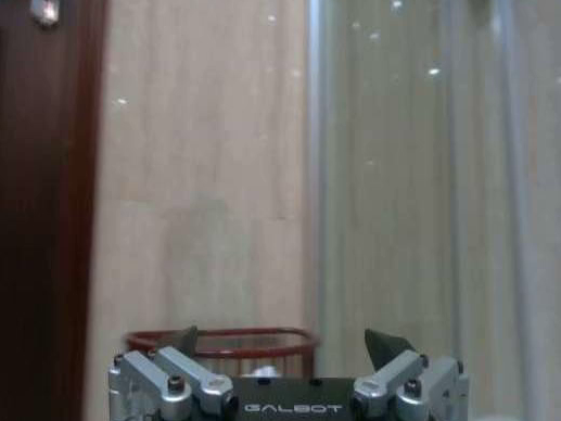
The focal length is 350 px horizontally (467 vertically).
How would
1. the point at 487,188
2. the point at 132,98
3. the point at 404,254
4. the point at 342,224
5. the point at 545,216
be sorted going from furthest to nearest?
1. the point at 487,188
2. the point at 545,216
3. the point at 404,254
4. the point at 342,224
5. the point at 132,98

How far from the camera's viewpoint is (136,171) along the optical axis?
731mm

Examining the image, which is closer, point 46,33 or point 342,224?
point 46,33

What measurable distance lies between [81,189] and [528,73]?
1482 mm

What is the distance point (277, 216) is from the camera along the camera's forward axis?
35.45 inches

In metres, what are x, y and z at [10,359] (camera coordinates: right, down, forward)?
(-0.537, 0.222, 0.673)

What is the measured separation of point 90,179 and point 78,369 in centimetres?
26.9

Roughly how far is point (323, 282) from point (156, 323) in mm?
412

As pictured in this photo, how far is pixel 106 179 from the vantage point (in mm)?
700

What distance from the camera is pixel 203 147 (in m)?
0.815

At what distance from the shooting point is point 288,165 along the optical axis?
0.935m

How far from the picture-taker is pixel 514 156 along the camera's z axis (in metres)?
0.603

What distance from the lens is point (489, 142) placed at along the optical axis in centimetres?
140.3

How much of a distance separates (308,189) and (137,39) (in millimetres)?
488

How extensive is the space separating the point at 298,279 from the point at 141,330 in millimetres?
394

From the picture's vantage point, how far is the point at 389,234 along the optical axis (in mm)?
1067

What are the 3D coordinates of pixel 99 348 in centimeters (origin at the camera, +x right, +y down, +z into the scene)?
(-35.0, 20.1, 66.5)

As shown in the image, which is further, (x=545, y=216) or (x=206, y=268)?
(x=545, y=216)

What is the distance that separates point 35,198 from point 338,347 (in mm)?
747

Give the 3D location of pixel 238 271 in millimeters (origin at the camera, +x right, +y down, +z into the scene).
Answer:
(-99, 108, 828)

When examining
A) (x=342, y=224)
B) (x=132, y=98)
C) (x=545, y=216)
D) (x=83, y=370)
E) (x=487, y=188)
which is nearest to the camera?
(x=83, y=370)

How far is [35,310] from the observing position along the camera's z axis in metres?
0.692

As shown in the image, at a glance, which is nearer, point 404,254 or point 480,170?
point 404,254
